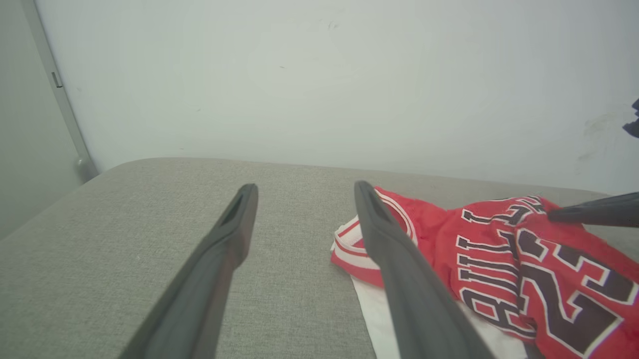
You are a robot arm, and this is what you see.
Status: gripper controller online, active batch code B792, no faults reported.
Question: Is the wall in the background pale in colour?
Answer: Yes, it is pale.

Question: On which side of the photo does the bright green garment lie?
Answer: The garment is red; it lies on the right.

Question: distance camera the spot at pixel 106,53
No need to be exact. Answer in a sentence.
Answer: The camera is 55 cm from the spot at pixel 106,53.

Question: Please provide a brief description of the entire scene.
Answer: A crumpled red jersey with white and black lettering lies on the right side of a grey, textured surface, with some white material beside it. Two dark gripper fingers extend from the bottom of the view, and another dark implement reaches in from the right edge to touch the jersey. A pale, plain wall stands in the background.

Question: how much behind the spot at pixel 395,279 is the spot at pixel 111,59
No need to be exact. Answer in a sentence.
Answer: My estimate is 49 cm.

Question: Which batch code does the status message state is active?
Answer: The active batch code is B792.

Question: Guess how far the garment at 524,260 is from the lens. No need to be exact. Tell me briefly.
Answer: 21 cm or so.

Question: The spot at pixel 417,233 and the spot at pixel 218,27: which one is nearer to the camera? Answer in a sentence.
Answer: The spot at pixel 417,233 is the nearer one.

